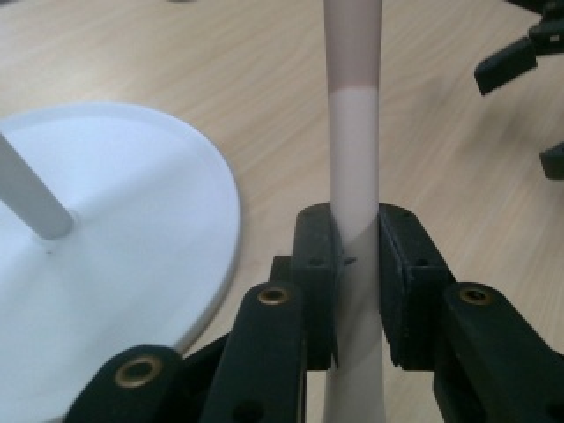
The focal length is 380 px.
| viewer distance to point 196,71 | 33cm. |
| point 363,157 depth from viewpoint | 8cm. |
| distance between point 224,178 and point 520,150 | 23cm. |
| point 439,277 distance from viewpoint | 7cm. |
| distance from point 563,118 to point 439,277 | 33cm. |
